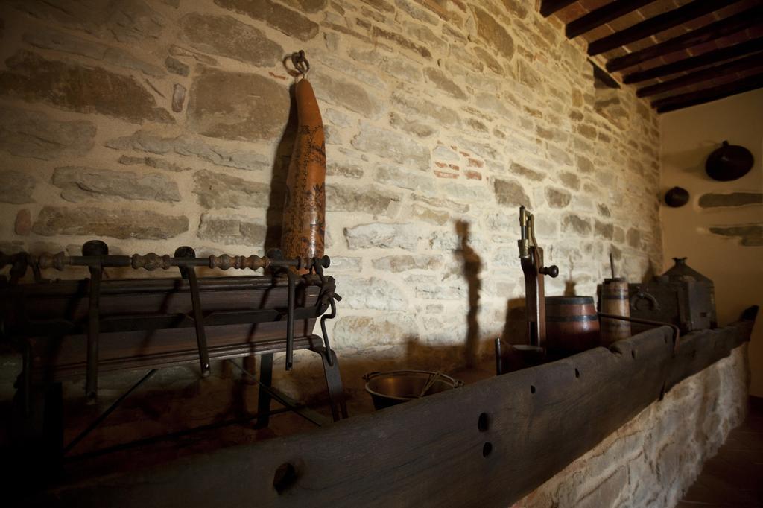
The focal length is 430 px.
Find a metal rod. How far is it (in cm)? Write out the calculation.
Location: (160, 261)
Edge pixels: (34, 261), (302, 263)
Size in pixels = sqrt((302 - 34)^2 + (263 - 261)^2) = 268 px
True size: about 52.1 cm
Distance = focal length * true size / size in pixels = 430 * 52.1 / 268 = 83.6 cm
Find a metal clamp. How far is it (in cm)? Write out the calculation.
Location: (93, 315)
Edge pixels: (90, 402), (96, 240)
Size in pixels = sqrt((96 - 90)^2 + (402 - 240)^2) = 162 px
True size: about 27.3 cm
Distance = focal length * true size / size in pixels = 430 * 27.3 / 162 = 72.5 cm
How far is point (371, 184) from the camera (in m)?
1.537
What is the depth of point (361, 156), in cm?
152.0
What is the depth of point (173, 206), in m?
1.156
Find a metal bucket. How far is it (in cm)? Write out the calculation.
Location: (405, 386)
Edge pixels: (366, 389), (462, 381)
Size in pixels = sqrt((462 - 366)^2 + (389 - 381)^2) = 96 px
True size: about 27.9 cm
Distance = focal length * true size / size in pixels = 430 * 27.9 / 96 = 125.0 cm
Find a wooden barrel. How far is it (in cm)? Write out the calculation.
Location: (615, 308)
Edge pixels: (613, 342), (615, 278)
Size in pixels = sqrt((615 - 613)^2 + (342 - 278)^2) = 64 px
True size: about 27.5 cm
Distance = focal length * true size / size in pixels = 430 * 27.5 / 64 = 184.8 cm
